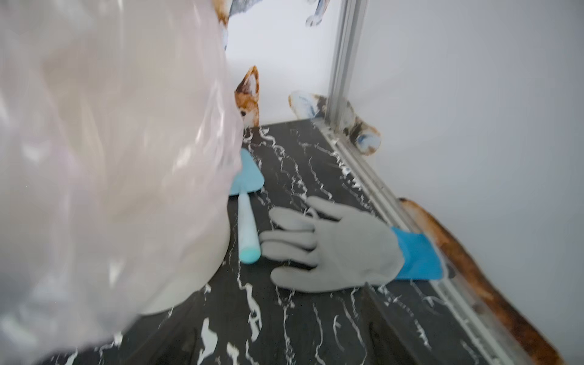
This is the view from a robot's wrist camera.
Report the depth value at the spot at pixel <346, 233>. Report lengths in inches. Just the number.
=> 9.9
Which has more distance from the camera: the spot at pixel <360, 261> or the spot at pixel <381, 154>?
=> spot at pixel <381, 154>
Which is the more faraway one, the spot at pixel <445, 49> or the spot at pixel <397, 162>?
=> spot at pixel <397, 162>
